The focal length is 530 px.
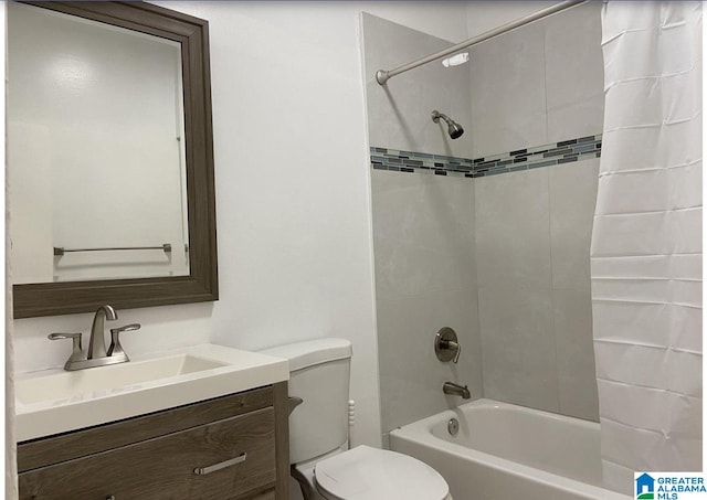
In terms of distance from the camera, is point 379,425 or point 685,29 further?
point 379,425

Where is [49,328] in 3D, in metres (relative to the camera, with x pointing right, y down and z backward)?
(-0.80, 0.21, -1.38)

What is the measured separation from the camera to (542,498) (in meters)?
1.67

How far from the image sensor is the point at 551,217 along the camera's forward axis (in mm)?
2385

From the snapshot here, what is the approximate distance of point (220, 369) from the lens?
1.27m

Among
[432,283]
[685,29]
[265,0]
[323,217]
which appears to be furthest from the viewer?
[432,283]

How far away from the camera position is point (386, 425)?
87.4 inches

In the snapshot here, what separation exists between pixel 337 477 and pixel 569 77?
189 centimetres

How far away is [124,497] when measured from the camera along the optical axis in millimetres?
1085

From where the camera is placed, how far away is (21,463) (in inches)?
37.7

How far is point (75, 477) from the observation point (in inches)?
40.4

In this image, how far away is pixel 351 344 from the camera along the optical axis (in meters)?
2.06

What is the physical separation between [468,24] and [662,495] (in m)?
2.32

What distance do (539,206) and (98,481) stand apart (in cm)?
204

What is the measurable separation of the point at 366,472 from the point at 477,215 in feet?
4.79

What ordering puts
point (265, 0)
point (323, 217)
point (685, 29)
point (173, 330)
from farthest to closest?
point (323, 217) > point (173, 330) > point (685, 29) > point (265, 0)

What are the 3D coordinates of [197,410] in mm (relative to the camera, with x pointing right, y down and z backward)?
(-352, 361, -1189)

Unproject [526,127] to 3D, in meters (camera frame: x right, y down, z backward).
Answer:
(0.81, -0.57, -2.46)

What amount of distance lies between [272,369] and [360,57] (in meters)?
1.40

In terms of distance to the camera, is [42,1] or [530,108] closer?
[42,1]

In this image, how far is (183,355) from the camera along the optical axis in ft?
5.01

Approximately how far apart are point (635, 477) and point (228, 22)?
1.82m

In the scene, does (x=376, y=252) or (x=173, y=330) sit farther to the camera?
(x=376, y=252)
